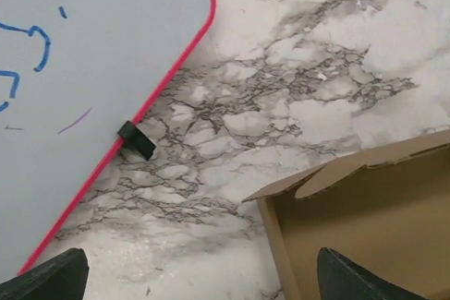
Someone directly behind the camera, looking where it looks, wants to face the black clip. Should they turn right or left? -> Left.
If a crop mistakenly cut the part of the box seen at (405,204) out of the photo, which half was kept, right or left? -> Left.
